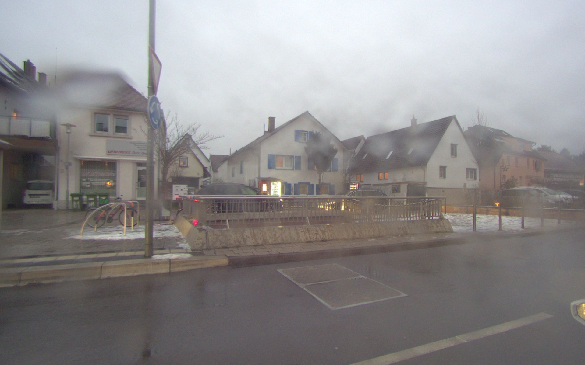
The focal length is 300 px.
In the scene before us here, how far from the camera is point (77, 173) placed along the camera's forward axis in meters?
18.7

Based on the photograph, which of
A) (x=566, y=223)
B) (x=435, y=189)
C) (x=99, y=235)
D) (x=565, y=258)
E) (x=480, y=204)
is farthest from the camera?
(x=435, y=189)

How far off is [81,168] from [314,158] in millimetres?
16041

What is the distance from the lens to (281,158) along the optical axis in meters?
25.6

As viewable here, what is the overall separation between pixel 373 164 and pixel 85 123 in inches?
1196

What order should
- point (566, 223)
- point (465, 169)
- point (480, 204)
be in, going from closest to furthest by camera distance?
point (566, 223), point (480, 204), point (465, 169)

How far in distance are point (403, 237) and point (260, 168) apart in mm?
17696

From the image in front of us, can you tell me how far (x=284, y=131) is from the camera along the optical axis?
83.5 feet

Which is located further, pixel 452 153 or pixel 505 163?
pixel 505 163

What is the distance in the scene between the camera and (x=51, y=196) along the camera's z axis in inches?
750

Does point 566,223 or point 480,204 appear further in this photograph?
point 480,204

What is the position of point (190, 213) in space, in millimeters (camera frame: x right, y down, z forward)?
(-2993, 796, 8636)

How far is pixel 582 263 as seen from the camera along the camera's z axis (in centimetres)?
612

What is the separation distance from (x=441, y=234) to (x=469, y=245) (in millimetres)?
944

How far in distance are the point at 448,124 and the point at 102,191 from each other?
107 ft

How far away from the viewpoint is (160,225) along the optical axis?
9800 mm

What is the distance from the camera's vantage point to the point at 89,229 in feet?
28.7

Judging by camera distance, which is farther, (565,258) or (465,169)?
(465,169)

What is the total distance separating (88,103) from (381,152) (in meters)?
31.3

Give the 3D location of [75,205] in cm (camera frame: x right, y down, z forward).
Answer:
(-1275, 117, 1742)

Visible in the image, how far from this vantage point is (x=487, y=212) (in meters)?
16.8

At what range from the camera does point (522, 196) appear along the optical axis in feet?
57.0

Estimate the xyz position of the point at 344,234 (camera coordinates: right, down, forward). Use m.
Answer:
(1.27, 1.20, 7.62)
